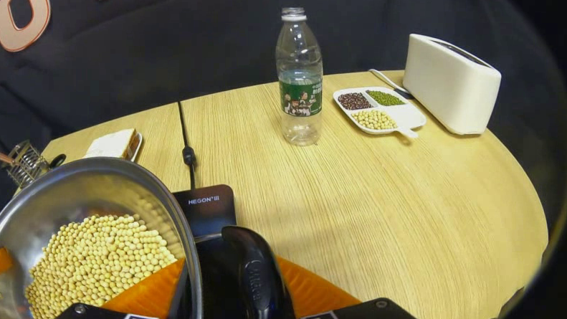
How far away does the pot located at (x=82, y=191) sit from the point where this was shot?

6.7 inches

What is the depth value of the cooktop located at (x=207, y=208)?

8.0 inches

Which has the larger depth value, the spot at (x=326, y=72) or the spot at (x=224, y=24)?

the spot at (x=326, y=72)

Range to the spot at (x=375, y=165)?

12.8 inches

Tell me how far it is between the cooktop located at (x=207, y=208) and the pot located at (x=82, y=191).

5.5 inches

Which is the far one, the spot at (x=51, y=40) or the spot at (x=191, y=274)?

the spot at (x=51, y=40)

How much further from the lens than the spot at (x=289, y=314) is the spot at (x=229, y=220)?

4.8 inches

